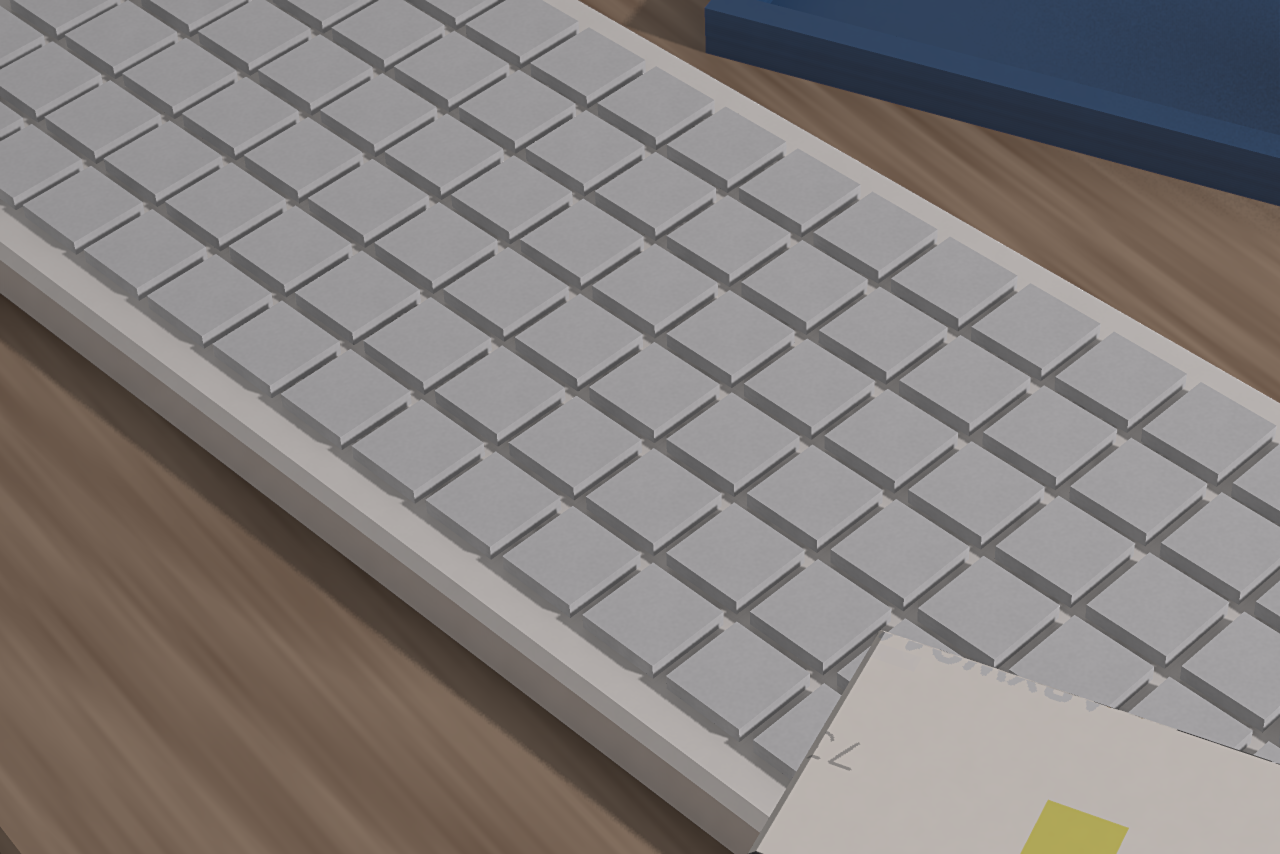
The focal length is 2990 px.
Operator: What's the depth to the surface at x=39, y=264? Roughly is fine. Use a full sentence.
Robot: The depth of the surface at x=39, y=264 is 553 millimeters.
Operator: Work out how far the keyboard at pixel x=632, y=374 is from the camera's viewpoint. Roughly is fine. Use a full sentence.
Robot: The keyboard at pixel x=632, y=374 lies at roughly 521 millimeters from the camera.
Operator: What's the depth of the surface at x=548, y=465 in this frame? Roughly is fine. Use a full sentence.
Robot: The estimated depth of the surface at x=548, y=465 from the camera is 505 millimeters.
Operator: The surface at x=511, y=32 or the surface at x=1081, y=729, which one's closer? Use a full sentence.
Robot: Weighing the surface at x=1081, y=729 against the surface at x=511, y=32 for camera distance, the nearer is the surface at x=1081, y=729.
Operator: ok so the surface at x=796, y=803 and the surface at x=947, y=371, which one is further away from the camera in this shot
Use a full sentence.
Robot: Between the surface at x=796, y=803 and the surface at x=947, y=371, the object deeper in the scene is the surface at x=947, y=371.
Operator: Are the camera and the surface at x=718, y=366 separated by more than 800 millimeters?
Robot: No.
